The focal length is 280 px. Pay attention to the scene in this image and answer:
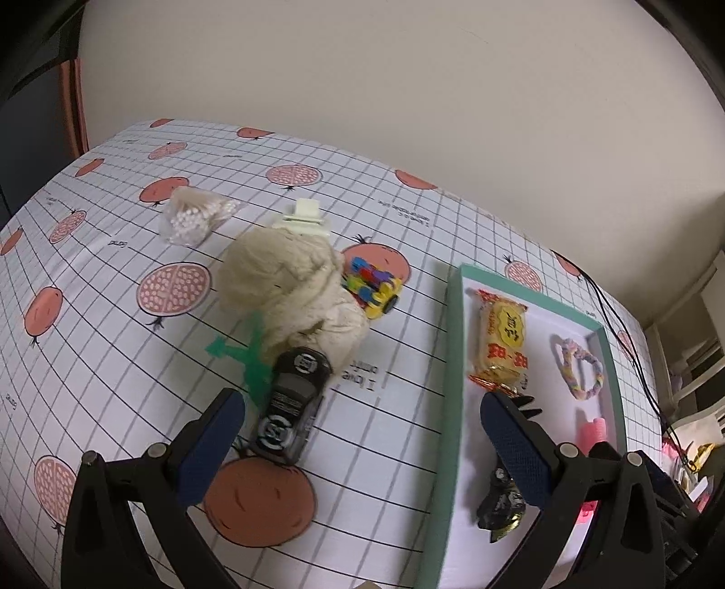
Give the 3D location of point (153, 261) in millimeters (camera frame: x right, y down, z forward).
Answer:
(-195, -47, 206)

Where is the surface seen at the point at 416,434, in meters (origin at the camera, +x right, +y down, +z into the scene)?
(0.038, 0.085, 0.178)

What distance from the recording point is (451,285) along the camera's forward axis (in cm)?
24.9

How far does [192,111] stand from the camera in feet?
1.321

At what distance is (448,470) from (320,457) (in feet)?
0.267

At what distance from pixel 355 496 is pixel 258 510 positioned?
0.200 feet

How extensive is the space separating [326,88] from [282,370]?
0.445m

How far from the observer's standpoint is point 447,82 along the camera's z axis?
293 mm

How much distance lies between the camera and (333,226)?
0.279 m

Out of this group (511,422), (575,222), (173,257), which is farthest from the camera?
(575,222)

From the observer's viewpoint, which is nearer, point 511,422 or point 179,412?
point 511,422

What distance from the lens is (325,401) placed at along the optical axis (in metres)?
0.179

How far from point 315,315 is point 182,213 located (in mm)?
165

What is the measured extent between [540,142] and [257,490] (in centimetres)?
52.7

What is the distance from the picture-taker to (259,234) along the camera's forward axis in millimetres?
178

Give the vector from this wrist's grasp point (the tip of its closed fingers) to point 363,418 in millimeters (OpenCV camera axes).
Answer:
(2, 37, 47)

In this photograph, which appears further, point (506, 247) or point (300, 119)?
point (300, 119)

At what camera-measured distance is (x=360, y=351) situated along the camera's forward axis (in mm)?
206

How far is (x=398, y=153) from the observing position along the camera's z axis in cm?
39.0

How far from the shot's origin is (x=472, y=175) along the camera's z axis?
378 mm

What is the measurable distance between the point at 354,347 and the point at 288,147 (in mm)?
356

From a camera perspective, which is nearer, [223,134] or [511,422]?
[511,422]

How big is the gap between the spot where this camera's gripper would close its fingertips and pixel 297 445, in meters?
0.052

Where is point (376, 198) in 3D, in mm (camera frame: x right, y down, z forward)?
(20, -141, 329)

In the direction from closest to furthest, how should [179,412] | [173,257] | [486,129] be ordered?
[179,412], [173,257], [486,129]

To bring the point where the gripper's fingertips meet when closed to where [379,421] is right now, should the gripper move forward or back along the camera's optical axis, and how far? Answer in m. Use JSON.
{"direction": "forward", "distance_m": 0.048}

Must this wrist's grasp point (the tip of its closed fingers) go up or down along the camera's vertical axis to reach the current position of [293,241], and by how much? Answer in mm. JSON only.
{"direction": "up", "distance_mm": 85}
